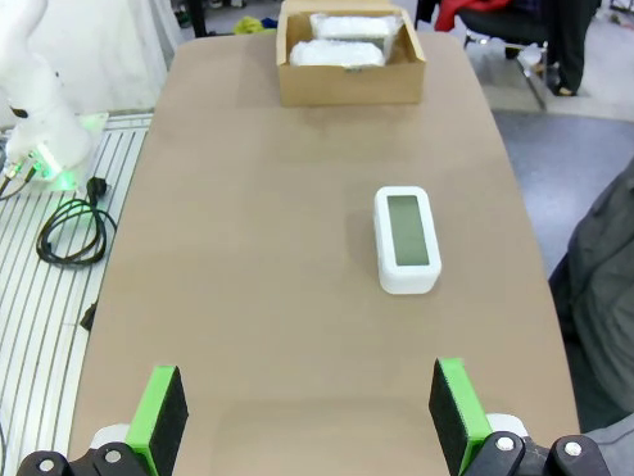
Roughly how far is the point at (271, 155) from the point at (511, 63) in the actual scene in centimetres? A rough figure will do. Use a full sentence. The direct distance between the point at (271, 155) and the point at (511, 63) works out to 225 cm.
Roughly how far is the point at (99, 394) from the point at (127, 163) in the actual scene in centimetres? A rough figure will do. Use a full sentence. The direct distance between the point at (99, 394) and the point at (127, 163) works out to 55 cm.
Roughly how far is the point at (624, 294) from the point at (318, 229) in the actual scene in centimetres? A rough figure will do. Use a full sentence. The direct distance between the point at (624, 294) and the point at (318, 229) works out to 44 cm.
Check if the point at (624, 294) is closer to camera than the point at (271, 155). Yes
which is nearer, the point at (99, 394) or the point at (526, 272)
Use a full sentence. Looking at the point at (99, 394) and the point at (526, 272), the camera sits closer to the point at (99, 394).
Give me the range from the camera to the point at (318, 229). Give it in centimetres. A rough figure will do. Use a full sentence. Measured from the camera, the point at (318, 229) is 63 cm away.
